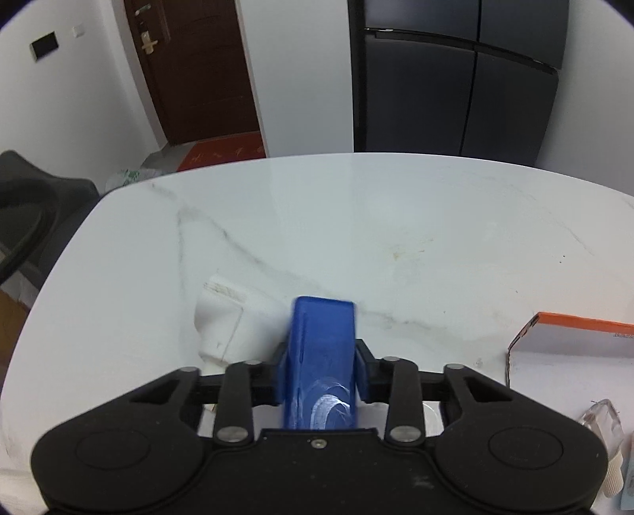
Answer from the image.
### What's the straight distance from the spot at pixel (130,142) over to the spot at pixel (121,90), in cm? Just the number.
40.4

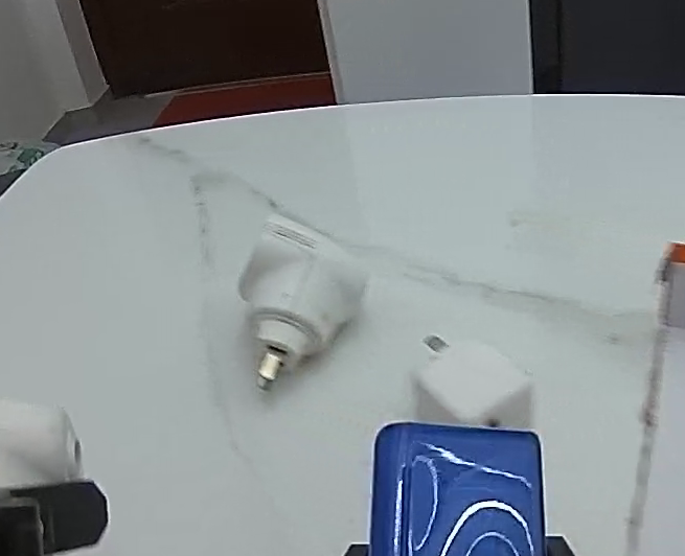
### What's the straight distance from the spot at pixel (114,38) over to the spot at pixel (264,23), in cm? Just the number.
52.7

